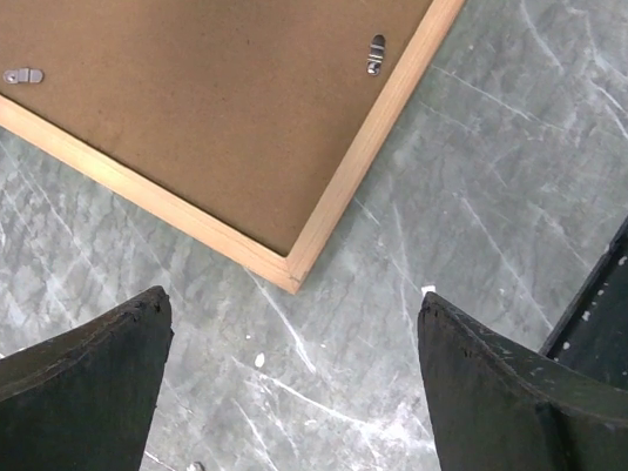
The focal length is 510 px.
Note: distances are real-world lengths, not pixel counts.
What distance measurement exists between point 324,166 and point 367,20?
8.9 centimetres

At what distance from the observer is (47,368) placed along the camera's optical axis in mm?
86

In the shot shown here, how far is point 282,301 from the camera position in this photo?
11.71 inches

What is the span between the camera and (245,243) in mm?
285

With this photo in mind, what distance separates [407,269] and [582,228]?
10.4 centimetres

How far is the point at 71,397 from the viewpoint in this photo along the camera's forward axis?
0.287 ft

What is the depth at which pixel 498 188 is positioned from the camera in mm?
294

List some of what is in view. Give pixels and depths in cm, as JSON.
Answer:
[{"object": "grey-green marbled table", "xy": [522, 167], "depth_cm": 29.4}, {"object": "brown fibreboard backing panel", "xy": [171, 73], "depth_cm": 29.9}]

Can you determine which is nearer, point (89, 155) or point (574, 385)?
point (574, 385)

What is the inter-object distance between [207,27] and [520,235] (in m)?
0.220

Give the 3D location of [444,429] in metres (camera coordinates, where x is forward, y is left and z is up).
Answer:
(0.117, -0.030, -0.045)

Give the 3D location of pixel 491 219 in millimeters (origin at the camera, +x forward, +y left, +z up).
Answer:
(294, -103, 9)

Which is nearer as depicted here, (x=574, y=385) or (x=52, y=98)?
(x=574, y=385)

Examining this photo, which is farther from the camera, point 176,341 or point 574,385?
point 176,341

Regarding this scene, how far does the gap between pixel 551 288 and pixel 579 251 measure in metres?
0.027

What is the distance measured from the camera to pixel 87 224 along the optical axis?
301mm

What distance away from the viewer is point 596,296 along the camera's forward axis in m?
0.292

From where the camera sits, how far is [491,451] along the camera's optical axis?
0.087 metres
